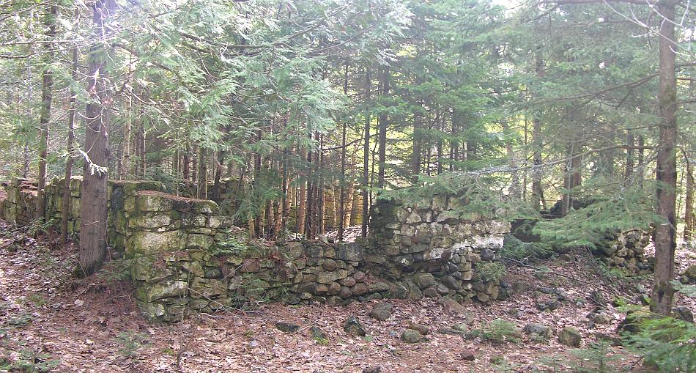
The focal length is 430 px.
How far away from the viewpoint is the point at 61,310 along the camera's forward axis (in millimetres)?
6070

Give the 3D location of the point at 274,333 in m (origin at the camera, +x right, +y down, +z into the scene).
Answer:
(-1.10, 2.20, 6.52)

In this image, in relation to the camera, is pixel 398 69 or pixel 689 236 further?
pixel 689 236

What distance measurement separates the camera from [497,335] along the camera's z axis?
7.07 m

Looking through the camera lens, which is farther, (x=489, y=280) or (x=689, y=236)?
(x=689, y=236)

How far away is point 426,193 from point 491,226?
3.03 metres

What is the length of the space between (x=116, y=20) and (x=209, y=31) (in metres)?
1.68

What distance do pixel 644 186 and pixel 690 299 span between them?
6.43m

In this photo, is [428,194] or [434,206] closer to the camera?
[428,194]

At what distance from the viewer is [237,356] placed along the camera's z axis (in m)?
5.71

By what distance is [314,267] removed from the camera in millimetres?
8172

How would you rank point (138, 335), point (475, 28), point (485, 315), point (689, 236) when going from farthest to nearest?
point (689, 236) > point (485, 315) > point (475, 28) > point (138, 335)

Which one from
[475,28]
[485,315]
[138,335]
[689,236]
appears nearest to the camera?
[138,335]

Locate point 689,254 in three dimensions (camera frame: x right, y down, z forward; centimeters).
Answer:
(1125, 225, 1434)

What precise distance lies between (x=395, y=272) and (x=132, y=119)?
19.1 feet

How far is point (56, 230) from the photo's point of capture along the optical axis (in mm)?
8812

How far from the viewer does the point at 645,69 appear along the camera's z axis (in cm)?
740

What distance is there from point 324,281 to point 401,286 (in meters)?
1.70

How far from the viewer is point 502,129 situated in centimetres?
1126

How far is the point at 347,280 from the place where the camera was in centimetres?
845

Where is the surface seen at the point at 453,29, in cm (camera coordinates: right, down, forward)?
(198, -293, 813)

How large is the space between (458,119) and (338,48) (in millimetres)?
3096

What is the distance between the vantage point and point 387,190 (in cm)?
819
